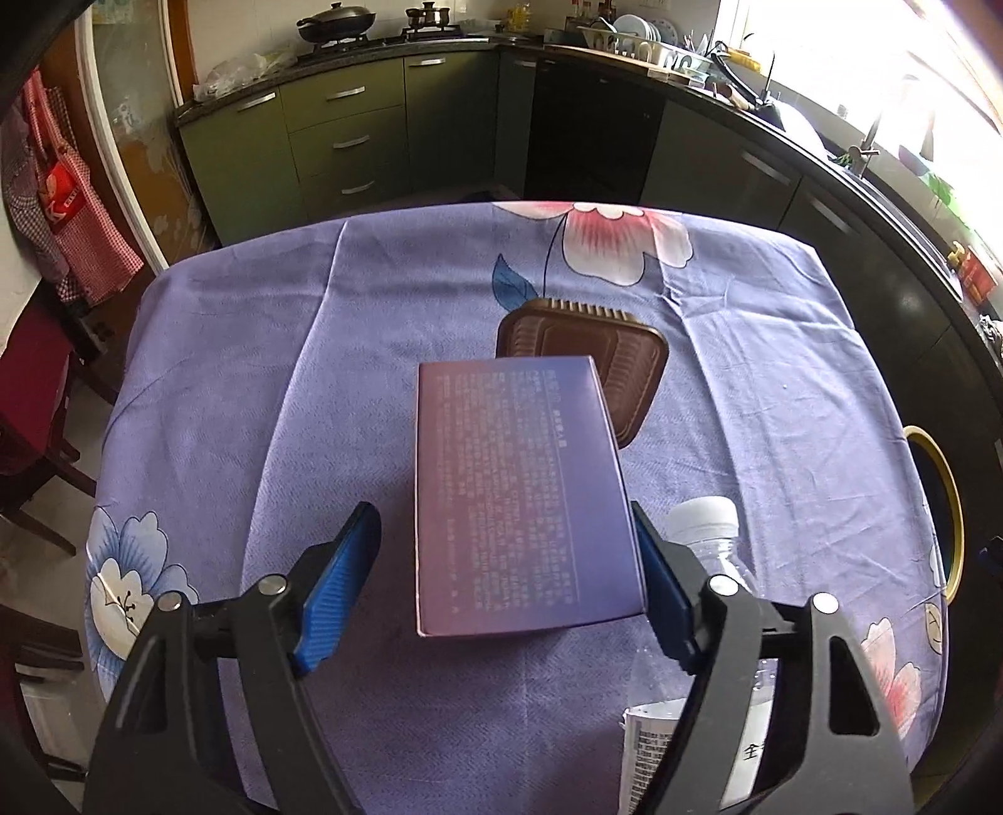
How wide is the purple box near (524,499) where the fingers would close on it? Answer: 5.2 cm.
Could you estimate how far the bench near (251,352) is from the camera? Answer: 20.3 cm.
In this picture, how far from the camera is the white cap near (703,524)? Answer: 13.3 cm.
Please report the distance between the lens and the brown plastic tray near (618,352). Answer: 14.7 cm.
